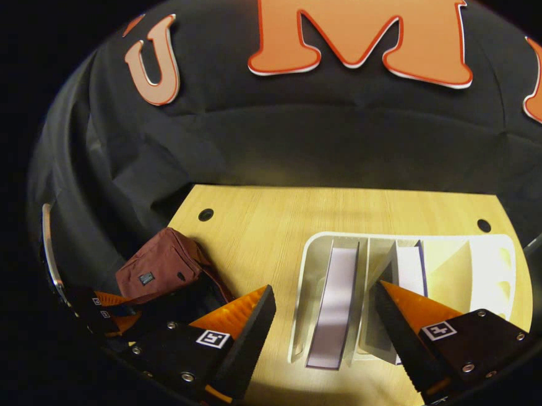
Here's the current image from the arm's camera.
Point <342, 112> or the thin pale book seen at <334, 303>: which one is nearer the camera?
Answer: the thin pale book seen at <334, 303>
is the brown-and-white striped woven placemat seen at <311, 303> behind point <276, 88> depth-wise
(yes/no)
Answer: brown-and-white striped woven placemat not found
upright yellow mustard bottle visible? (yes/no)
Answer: no
